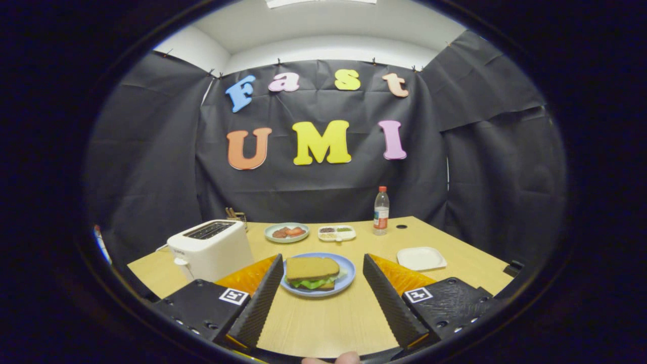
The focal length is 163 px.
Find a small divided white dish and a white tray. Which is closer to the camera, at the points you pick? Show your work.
Small divided white dish: at (336, 232), depth ≈ 67.7 cm
White tray: at (421, 258), depth ≈ 37.5 cm
Depths: 37.5 < 67.7
Answer: white tray
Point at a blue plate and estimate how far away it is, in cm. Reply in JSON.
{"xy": [347, 275], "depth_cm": 33.9}
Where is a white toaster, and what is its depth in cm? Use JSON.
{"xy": [209, 249], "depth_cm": 21.5}
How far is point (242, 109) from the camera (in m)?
0.937
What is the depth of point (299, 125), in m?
0.973
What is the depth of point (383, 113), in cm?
98.9
